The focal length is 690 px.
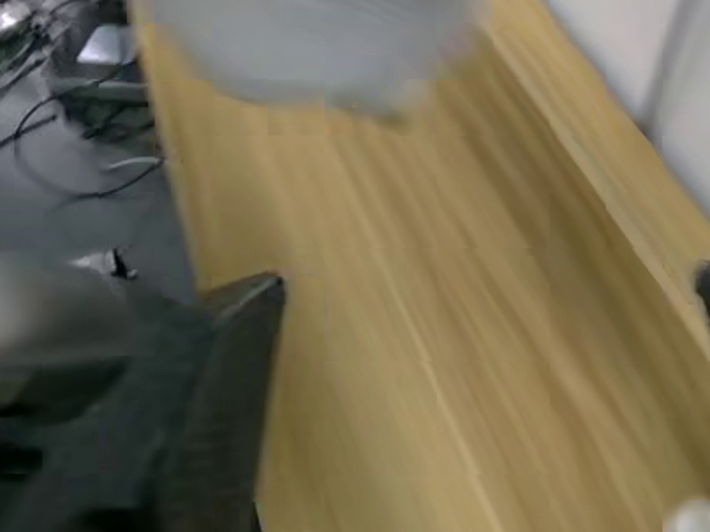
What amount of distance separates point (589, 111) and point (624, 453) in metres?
0.223

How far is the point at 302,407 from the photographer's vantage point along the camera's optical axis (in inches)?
14.07

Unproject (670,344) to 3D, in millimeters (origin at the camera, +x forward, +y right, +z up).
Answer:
(353, 168, -42)

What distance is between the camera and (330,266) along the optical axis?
39.4 cm

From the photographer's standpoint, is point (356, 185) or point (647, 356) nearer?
point (647, 356)

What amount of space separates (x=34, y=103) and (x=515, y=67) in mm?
1117

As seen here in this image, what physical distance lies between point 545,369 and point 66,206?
1.021 metres

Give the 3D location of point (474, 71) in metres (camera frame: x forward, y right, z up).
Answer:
(0.461, 0.082, 0.133)

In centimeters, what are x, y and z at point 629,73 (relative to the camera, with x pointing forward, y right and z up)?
(42.8, 18.0, 12.6)

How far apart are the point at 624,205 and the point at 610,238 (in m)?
0.026

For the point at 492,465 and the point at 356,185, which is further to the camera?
the point at 356,185

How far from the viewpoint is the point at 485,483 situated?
0.330m

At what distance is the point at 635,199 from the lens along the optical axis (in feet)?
1.310

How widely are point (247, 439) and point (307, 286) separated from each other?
301 mm

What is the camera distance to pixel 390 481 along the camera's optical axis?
1.102ft

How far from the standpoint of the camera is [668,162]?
16.70 inches

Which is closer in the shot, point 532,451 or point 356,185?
point 532,451

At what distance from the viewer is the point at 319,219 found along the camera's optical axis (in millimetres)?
411

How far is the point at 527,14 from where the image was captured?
0.488m

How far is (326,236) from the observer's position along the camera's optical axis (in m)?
0.404

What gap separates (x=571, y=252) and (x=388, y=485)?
163 millimetres
